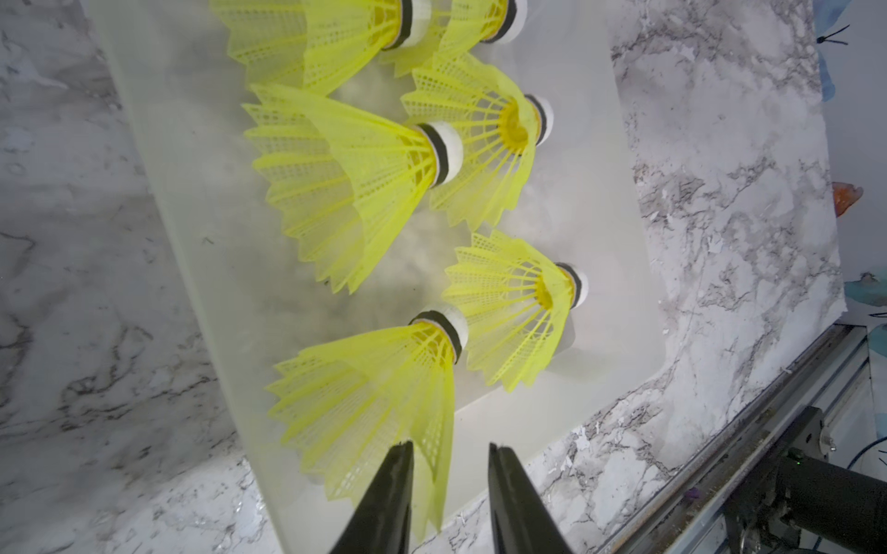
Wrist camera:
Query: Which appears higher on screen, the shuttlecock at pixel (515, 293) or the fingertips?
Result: The shuttlecock at pixel (515, 293)
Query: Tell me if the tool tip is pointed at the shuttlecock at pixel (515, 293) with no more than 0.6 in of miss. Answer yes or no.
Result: No
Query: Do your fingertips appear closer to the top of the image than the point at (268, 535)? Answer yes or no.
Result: Yes
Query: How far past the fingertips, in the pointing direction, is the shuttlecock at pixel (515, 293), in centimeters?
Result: 6.5 cm
